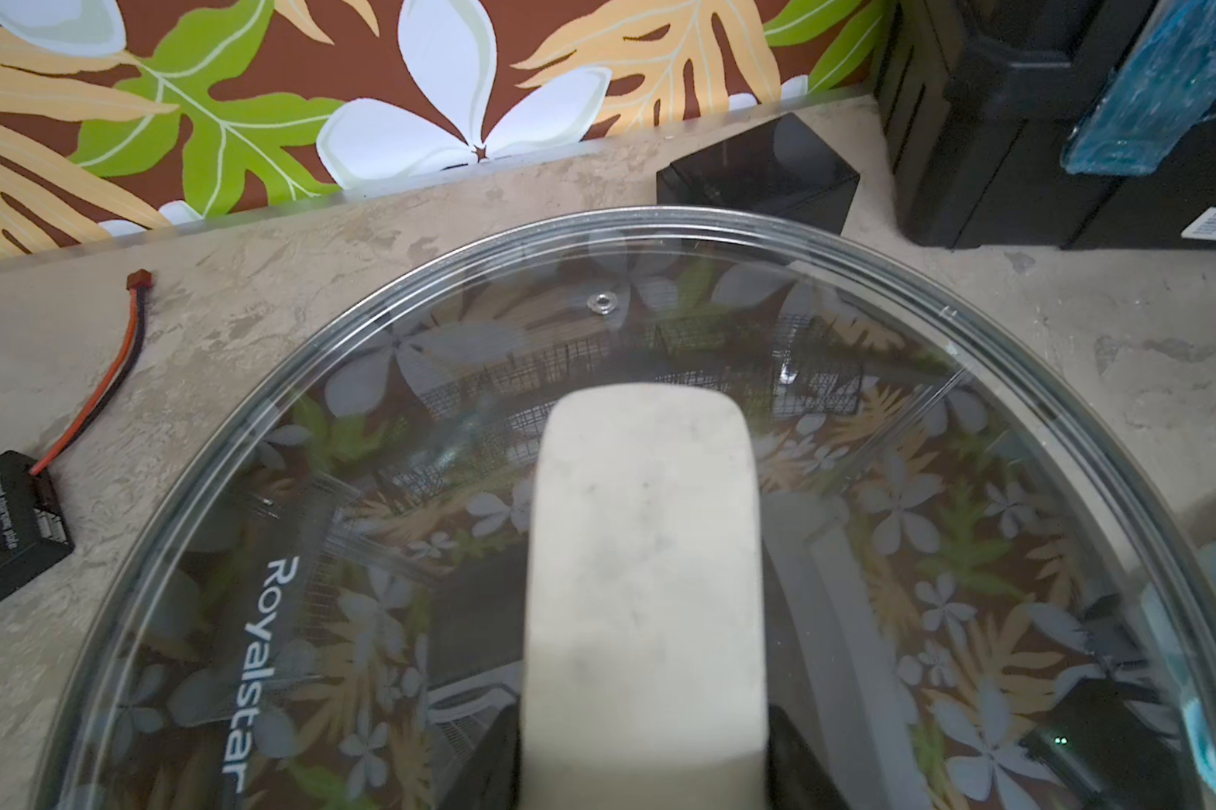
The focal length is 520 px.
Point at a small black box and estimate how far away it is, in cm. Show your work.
Position in the image: (770, 171)
Opposite edges: (692, 153), (857, 181)
Size in the image = √((857 − 692)² + (181 − 153)²) = 167 px
Physical size ≈ 9.9 cm
Depth = focal length × physical size ÷ size in the image = 520 × 9.9 ÷ 167 = 30.8 cm
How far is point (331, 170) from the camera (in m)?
0.411
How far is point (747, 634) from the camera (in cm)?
8.5
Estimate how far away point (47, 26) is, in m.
0.306
